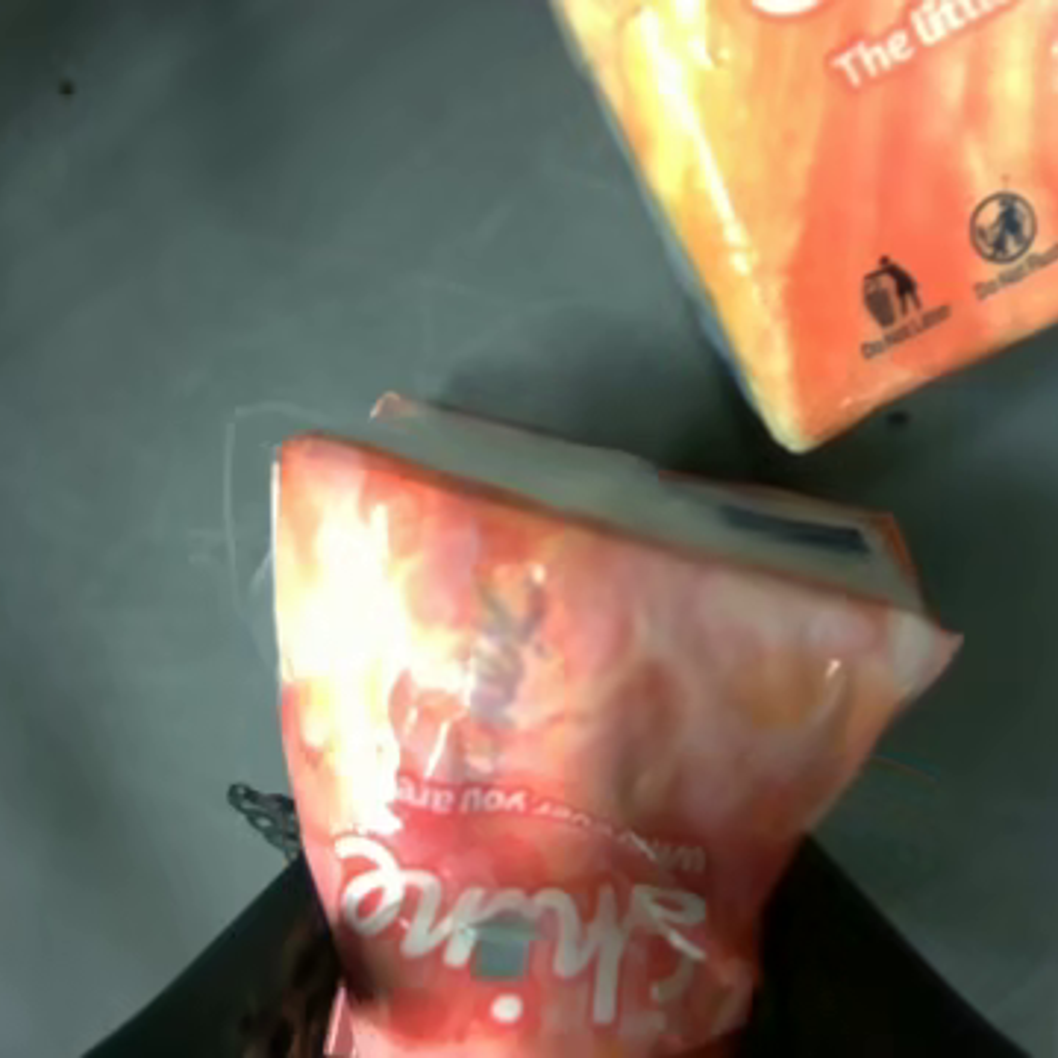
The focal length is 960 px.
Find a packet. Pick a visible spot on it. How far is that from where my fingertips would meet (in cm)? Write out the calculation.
Where the fingertips would meet: pixel (557, 868), depth ~ 9.5 cm
Packet: pixel (612, 648), depth ~ 6.5 cm
Ahead = object depth - fingertip depth = 6.5 - 9.5 = -3.0 cm
Right of the fingertips ~ 0.4 cm
Down from the fingertips ~ -2.6 cm
Distance = sqrt(ahead**2 + right**2 + down**2) = sqrt((-3.0)**2 + 0.4**2 + (-2.6)**2) = 4.0 cm
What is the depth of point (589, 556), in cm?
6.5
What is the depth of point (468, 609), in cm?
6.6
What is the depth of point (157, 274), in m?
0.102
